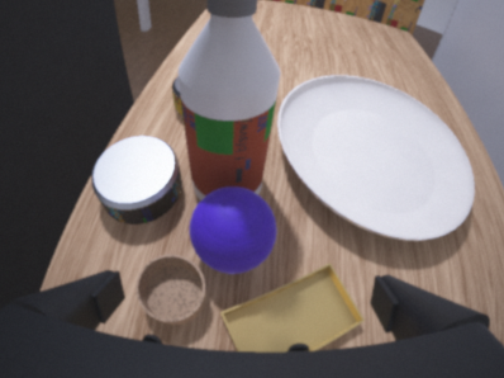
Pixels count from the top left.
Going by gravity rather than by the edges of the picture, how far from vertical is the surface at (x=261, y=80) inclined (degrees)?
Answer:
31°
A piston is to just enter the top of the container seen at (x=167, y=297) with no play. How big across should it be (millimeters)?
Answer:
49 mm
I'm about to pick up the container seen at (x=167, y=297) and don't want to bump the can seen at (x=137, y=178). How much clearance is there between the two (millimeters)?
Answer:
43 mm
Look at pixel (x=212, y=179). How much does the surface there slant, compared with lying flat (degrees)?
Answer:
90°
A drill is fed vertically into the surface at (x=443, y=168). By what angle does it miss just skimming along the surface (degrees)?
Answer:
68°
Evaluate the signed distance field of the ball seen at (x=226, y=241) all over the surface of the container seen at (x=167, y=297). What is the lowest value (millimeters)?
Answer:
6 mm
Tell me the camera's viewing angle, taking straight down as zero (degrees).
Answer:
36°
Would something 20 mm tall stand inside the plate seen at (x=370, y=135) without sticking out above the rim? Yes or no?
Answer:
yes
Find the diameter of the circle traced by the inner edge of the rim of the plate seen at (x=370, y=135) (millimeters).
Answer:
252 mm
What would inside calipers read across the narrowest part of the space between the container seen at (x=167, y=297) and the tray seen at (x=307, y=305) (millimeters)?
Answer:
14 mm
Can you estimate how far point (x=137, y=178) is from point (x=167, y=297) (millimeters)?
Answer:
104 mm
